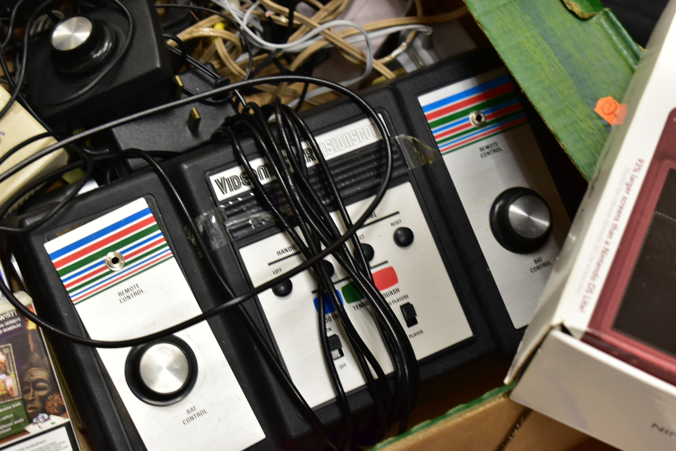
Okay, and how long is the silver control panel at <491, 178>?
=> 128 millimeters
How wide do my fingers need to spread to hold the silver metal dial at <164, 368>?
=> 23 millimeters
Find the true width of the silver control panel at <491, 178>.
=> 47 millimeters
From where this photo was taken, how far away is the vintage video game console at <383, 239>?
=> 316 millimeters
